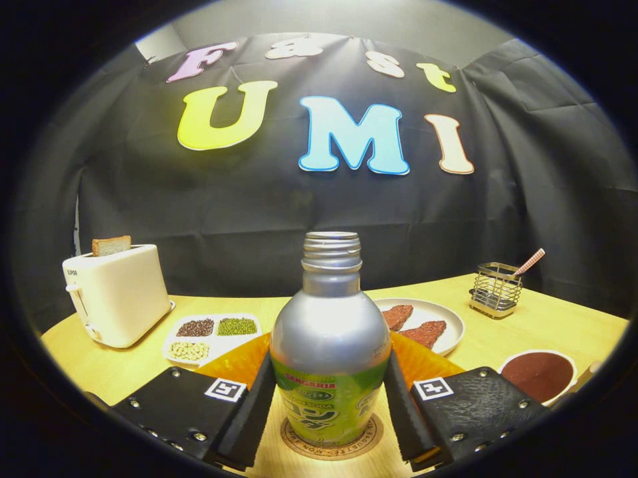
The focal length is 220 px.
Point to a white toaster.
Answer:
(115, 295)

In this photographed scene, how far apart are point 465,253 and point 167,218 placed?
945 millimetres

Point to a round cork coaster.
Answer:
(332, 453)

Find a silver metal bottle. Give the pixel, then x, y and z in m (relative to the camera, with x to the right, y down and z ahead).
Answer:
(329,318), at (0.004, 0.040, 0.089)

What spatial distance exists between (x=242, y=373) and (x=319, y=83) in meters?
0.783

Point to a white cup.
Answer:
(538, 374)

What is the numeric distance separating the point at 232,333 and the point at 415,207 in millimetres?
584

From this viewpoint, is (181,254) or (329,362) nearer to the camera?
(329,362)

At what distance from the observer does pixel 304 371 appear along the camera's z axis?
81mm

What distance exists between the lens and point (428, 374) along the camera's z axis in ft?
0.244

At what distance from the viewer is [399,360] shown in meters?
0.092

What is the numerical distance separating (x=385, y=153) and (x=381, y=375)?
2.047 feet

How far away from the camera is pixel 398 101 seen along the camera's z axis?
0.569 m

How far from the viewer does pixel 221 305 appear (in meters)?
0.425

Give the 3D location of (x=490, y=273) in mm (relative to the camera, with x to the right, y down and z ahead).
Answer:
(344, 77, 335)

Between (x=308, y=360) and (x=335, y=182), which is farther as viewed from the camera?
(x=335, y=182)

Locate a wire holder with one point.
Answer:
(496, 289)

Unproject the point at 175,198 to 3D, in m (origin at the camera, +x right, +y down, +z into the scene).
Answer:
(-0.390, -0.128, 0.491)

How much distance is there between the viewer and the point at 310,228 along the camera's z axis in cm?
54.7

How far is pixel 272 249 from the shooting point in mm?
537

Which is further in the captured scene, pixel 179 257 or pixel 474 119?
pixel 474 119

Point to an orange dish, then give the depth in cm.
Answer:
(235, 364), 9.1 cm

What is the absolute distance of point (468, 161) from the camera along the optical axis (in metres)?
0.622
